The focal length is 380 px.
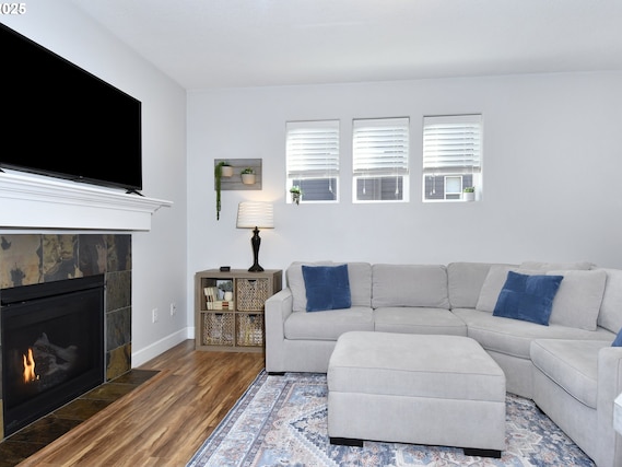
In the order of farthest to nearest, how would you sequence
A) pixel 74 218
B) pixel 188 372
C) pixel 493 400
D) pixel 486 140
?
pixel 486 140, pixel 188 372, pixel 74 218, pixel 493 400

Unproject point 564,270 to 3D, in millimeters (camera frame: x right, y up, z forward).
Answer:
(1966, -288, 2854)

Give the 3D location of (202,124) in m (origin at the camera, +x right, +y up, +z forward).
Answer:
(-1.15, 1.17, 4.10)

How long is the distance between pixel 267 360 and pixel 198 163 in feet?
7.40

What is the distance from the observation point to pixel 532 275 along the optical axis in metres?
2.87

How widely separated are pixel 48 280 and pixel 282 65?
247 centimetres

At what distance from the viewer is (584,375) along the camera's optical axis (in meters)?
1.77

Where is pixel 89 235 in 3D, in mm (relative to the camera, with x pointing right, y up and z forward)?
(-1570, -15, 2744)

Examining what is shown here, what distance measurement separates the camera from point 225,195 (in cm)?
407

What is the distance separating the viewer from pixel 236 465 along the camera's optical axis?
71.7 inches

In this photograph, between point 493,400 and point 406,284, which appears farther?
point 406,284

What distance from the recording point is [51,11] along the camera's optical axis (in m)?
2.39

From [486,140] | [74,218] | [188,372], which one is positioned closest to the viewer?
[74,218]

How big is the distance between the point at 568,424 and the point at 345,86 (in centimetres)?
330

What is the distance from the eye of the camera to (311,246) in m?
3.92

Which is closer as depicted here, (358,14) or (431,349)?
(431,349)

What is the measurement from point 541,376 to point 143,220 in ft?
9.67

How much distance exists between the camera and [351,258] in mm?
3856

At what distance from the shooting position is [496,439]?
1818mm

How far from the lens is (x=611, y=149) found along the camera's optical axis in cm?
343

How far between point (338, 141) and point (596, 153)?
245 centimetres

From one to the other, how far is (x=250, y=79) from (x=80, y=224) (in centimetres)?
220

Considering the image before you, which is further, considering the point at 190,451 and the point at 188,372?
the point at 188,372
